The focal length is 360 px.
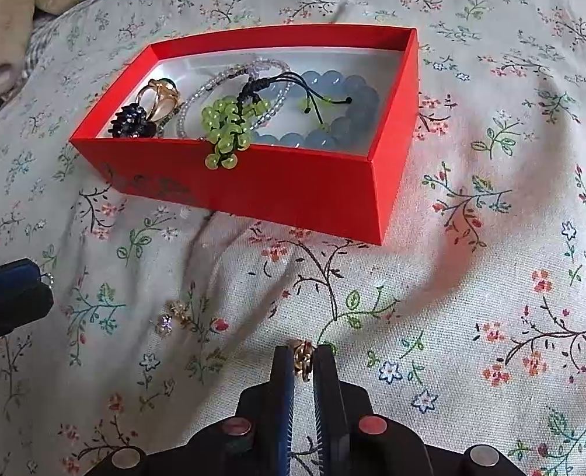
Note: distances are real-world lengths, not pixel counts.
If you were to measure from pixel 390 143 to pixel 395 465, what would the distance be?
0.359 ft

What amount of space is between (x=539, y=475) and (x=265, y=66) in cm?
22.3

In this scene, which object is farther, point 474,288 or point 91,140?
point 91,140

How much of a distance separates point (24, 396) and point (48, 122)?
0.280 metres

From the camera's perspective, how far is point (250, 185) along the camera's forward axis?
15.3 cm

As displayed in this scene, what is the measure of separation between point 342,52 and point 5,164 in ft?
1.166

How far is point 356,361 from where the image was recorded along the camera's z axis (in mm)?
131

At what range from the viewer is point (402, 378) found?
0.125m

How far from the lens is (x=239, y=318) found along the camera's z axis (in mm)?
147

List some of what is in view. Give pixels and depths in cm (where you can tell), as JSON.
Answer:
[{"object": "small gold ring", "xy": [301, 354]}, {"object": "green bead bracelet", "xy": [225, 132]}, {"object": "pale blue bead bracelet", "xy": [338, 111]}, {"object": "floral bedspread", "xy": [565, 321], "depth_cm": 12.0}]

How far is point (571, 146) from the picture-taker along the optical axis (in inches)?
6.02

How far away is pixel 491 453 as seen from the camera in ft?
0.202

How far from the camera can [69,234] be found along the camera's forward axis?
209 mm

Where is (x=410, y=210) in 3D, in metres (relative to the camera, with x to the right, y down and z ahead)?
(0.055, -0.013, 0.163)

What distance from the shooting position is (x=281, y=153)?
4.83 inches

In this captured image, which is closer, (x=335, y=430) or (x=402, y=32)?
(x=335, y=430)

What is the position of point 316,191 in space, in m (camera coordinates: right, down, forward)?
(0.009, -0.018, 0.137)

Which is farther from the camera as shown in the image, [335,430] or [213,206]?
[213,206]
